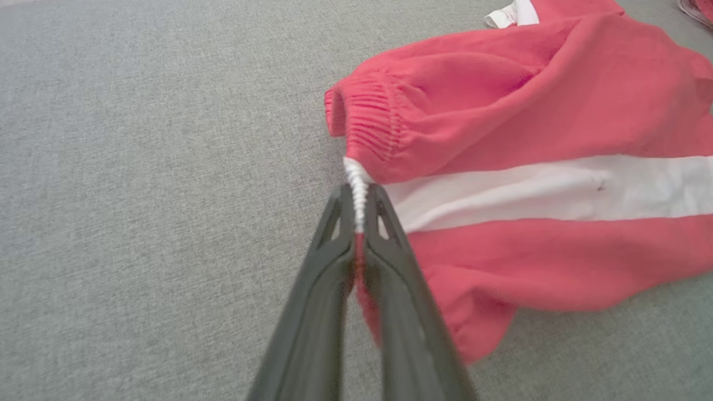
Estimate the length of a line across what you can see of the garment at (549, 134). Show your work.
Physical size ≈ 15.6 cm
Edge pixels: (507, 27), (616, 303)
Apparent size = √((616 − 507)² + (303 − 27)²) = 297 px
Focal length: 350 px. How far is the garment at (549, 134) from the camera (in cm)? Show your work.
Depth = focal length × physical size ÷ apparent size = 350 × 15.6 ÷ 297 = 18.4 cm
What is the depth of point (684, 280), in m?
0.184
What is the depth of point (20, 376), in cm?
12.6
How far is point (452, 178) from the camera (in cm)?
14.7
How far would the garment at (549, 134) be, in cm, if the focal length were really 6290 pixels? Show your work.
Depth = focal length × physical size ÷ apparent size = 6290 × 15.6 ÷ 297 = 330.4 cm
